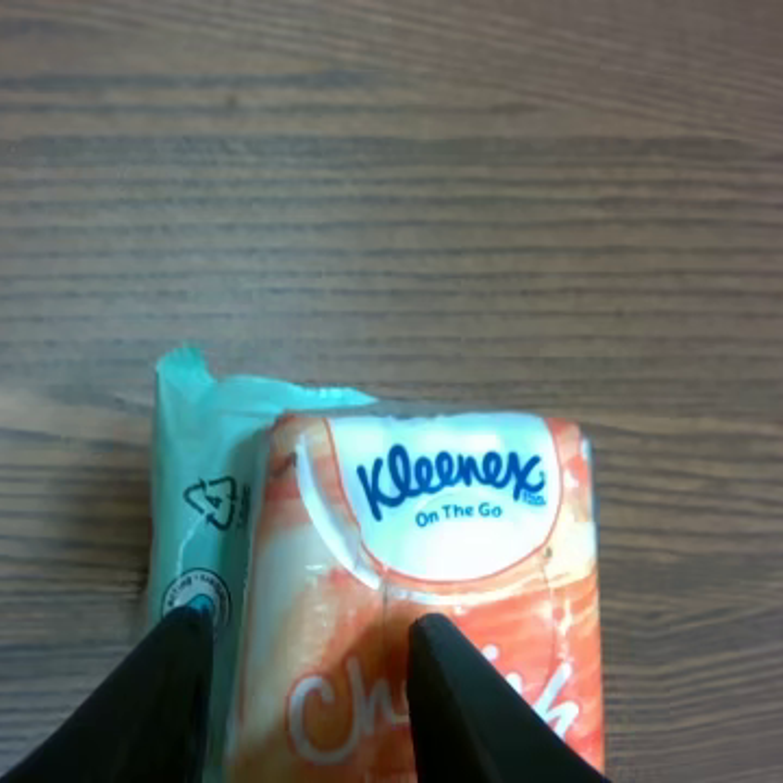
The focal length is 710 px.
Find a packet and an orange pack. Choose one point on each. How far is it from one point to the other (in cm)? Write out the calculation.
Packet: pixel (214, 416), depth ≈ 11.8 cm
Orange pack: pixel (425, 514), depth ≈ 10.0 cm
Difference in the image plane ≈ 3.5 cm
Depth difference = 11.8 − 10.0 = 1.8 cm
Total distance = √(difference in the image plane² + depth difference²) = √(3.5² + 1.8²) = 3.9 cm
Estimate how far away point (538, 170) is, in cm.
26.9
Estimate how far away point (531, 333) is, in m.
0.26
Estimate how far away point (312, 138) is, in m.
0.24
